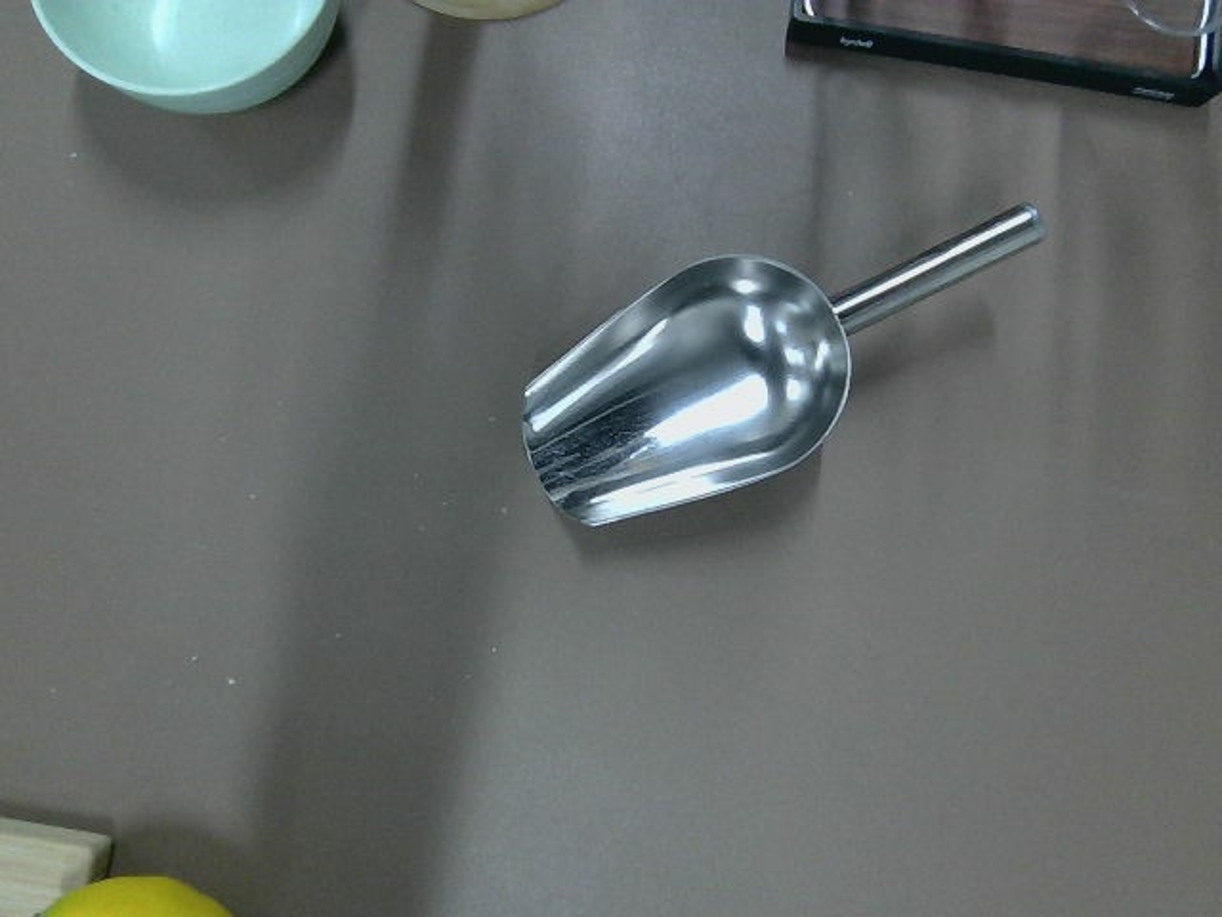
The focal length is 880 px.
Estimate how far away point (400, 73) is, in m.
0.431
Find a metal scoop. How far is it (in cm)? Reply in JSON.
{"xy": [707, 386], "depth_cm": 38.8}
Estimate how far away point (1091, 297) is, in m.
0.422
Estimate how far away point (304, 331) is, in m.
0.414
